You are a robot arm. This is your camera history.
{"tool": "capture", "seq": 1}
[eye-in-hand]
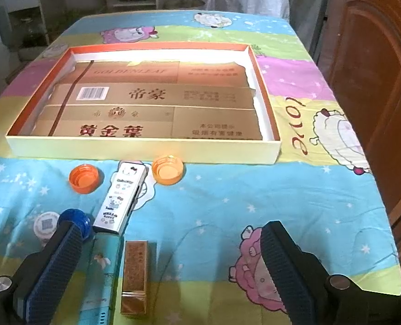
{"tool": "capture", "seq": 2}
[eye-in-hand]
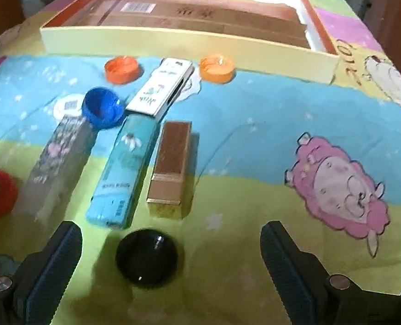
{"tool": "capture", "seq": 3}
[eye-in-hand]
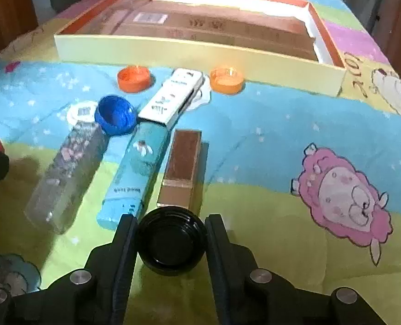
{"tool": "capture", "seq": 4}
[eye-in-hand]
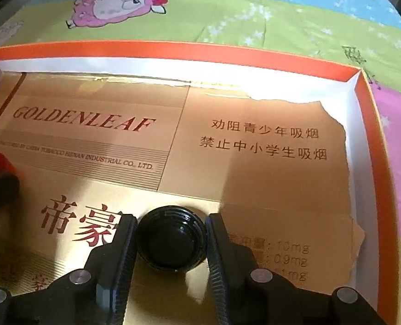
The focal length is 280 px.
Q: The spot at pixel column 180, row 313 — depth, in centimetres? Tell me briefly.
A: 11.2 cm.
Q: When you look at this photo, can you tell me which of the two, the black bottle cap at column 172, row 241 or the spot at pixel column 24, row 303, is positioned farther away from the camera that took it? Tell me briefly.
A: The black bottle cap at column 172, row 241 is more distant.
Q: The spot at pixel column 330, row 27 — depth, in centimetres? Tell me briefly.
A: About 24.1 cm from the camera.
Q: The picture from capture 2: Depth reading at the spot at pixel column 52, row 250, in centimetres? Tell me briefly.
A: Approximately 8.6 cm.
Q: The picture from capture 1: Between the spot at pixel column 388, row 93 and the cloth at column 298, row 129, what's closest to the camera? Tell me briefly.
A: the cloth at column 298, row 129
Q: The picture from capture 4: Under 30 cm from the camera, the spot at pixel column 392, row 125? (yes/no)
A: Yes.
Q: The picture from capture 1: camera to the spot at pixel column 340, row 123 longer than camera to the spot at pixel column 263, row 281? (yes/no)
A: Yes.
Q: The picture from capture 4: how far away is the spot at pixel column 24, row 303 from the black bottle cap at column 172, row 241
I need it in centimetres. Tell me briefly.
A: It comes to 6.6 cm.
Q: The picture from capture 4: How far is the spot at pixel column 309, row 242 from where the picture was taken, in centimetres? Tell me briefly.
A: Approximately 12.7 cm.
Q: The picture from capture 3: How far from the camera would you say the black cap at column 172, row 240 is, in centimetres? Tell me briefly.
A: Roughly 11.1 cm.
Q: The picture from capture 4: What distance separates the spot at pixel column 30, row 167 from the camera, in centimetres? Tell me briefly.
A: I'd say 15.2 cm.
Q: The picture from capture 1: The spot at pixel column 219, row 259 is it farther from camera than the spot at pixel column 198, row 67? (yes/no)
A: No.
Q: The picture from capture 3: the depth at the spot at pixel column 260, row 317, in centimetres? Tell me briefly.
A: 6.6 cm or so.
